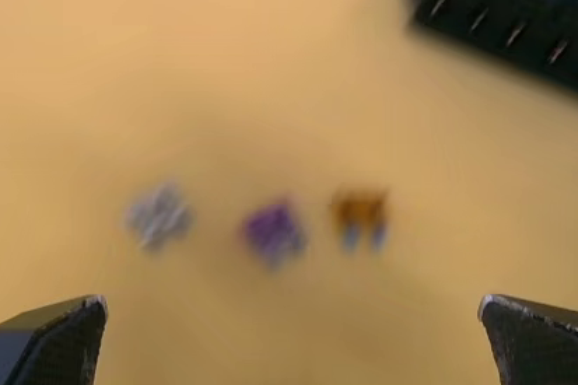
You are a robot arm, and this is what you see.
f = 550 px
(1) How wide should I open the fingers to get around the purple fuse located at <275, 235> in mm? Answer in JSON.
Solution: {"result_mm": 18}
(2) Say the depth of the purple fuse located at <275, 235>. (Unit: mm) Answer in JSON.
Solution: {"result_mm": 195}
